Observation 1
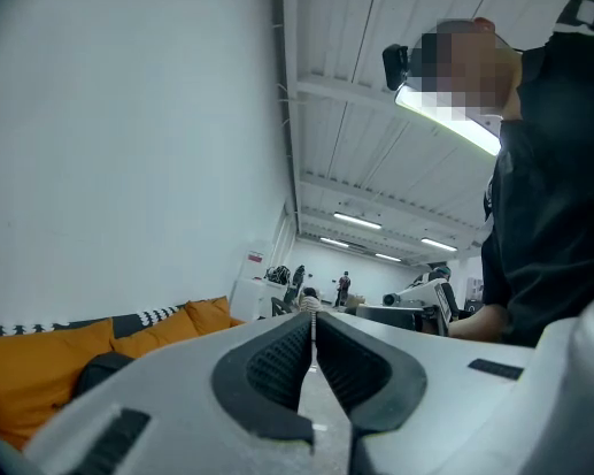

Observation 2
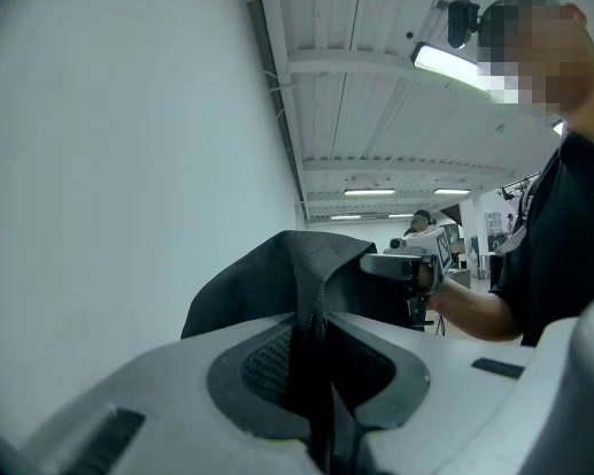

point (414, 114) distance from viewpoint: 1.54 m
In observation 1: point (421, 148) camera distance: 1.69 m
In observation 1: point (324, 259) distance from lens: 5.16 m
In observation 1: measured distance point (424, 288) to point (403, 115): 1.79 m
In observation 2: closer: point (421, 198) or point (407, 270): Point (407, 270)
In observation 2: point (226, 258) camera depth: 0.61 m
